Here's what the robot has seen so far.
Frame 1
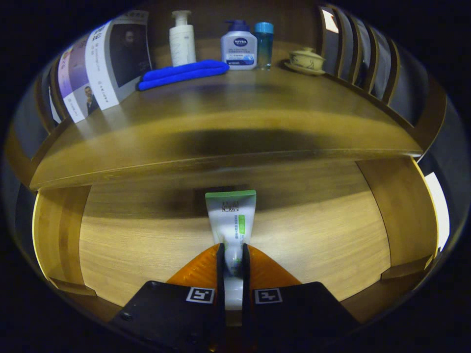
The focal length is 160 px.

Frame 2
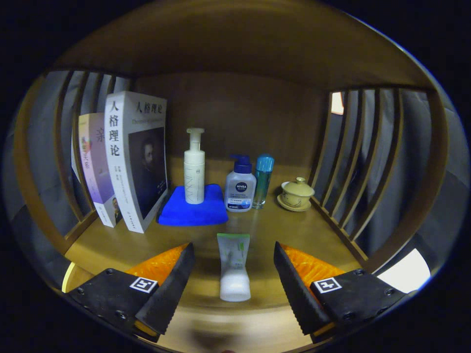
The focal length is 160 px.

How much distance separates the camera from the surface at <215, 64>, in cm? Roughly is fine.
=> Around 27 cm
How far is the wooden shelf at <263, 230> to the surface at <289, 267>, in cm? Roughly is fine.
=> Around 21 cm
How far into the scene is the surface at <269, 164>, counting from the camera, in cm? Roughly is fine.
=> Around 32 cm
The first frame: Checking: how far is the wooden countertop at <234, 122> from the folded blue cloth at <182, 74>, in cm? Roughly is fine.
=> Around 16 cm
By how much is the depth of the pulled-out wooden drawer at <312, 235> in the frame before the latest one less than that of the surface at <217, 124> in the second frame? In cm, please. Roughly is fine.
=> 22 cm
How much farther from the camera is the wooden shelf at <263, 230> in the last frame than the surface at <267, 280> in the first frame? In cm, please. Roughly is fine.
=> 22 cm
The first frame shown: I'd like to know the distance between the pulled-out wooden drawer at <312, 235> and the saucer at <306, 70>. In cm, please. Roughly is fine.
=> Around 33 cm
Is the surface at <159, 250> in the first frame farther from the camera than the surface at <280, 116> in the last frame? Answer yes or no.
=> No
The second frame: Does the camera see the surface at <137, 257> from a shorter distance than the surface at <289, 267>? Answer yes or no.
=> No
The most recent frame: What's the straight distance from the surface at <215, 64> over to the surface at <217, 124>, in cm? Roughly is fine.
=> Around 18 cm
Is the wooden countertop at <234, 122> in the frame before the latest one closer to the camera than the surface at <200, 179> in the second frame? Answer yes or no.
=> Yes
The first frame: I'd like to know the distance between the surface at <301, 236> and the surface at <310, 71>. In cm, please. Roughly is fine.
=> Around 33 cm
